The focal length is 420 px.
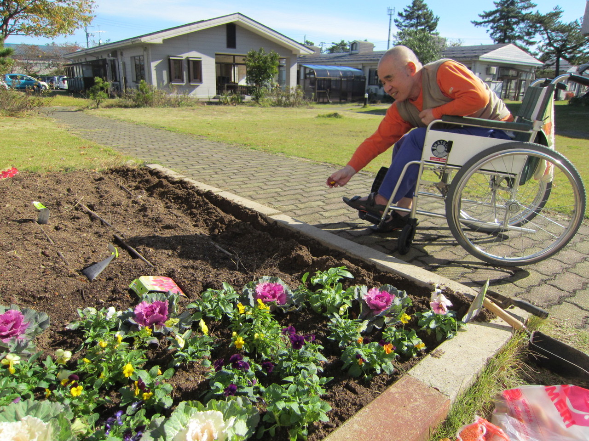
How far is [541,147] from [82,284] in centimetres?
281

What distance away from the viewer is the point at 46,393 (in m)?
1.46

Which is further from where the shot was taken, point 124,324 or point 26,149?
point 26,149

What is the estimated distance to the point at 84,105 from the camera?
63.1ft

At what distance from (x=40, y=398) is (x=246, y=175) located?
13.6 feet

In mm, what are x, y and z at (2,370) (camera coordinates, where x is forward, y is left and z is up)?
(1504, 1038, -533)

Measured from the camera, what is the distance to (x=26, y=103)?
1362 cm

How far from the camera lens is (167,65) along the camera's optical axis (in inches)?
921

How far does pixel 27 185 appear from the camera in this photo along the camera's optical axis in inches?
164

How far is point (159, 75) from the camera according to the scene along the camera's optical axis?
76.0ft

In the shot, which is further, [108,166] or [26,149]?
[26,149]

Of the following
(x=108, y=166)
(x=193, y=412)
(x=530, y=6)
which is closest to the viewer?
(x=193, y=412)

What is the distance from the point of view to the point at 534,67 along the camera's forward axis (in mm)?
36188

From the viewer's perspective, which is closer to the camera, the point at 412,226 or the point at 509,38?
the point at 412,226

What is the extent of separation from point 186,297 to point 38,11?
2661 cm

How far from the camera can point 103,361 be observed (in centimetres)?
162

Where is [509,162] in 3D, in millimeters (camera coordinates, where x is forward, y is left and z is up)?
(2709, -1378, 373)

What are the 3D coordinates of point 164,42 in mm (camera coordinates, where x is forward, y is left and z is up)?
(23016, 7075, 9705)

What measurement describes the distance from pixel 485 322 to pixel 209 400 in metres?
1.39

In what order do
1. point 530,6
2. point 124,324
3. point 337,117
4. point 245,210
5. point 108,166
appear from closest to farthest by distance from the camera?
point 124,324, point 245,210, point 108,166, point 337,117, point 530,6

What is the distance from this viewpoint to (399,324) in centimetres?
208

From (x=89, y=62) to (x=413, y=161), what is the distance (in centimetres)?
3336

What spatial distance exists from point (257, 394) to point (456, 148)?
205cm
